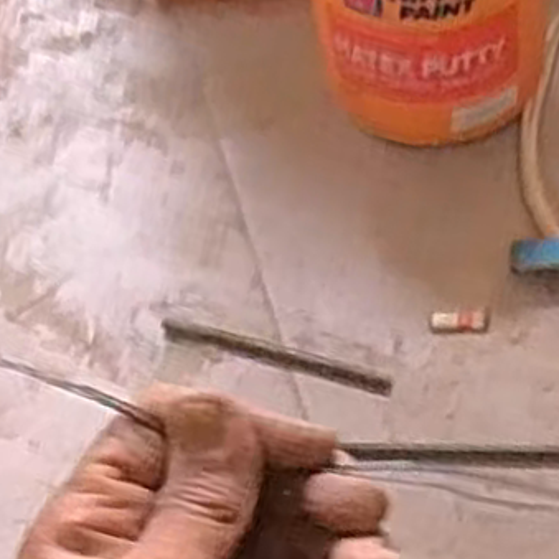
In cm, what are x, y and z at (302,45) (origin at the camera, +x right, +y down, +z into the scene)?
(1.7, -15.8, 80.8)

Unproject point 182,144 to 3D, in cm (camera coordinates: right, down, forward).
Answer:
(-6.2, -8.8, 78.4)

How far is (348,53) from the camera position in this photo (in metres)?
0.726

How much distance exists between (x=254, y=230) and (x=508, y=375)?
0.612 ft

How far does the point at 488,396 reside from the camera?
2.171 feet

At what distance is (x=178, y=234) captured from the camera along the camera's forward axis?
0.749 metres

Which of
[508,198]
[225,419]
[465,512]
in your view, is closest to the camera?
[225,419]

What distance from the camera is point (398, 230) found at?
28.50 inches

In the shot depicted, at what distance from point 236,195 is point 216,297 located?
7.7 cm

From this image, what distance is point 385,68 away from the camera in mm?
714

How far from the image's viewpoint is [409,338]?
0.686m

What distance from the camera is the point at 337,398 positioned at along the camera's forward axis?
67.1 centimetres

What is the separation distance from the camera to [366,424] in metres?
0.661

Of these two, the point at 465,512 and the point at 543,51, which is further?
the point at 543,51

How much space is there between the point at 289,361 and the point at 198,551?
16.34 inches

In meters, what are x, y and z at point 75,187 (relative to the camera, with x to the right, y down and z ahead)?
(-0.129, -0.058, 0.773)

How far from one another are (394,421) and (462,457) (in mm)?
44

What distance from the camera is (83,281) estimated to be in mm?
735

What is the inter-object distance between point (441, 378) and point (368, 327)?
55 mm

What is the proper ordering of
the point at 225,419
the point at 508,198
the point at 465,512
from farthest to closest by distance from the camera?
the point at 508,198, the point at 465,512, the point at 225,419

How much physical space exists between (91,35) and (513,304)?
361 mm
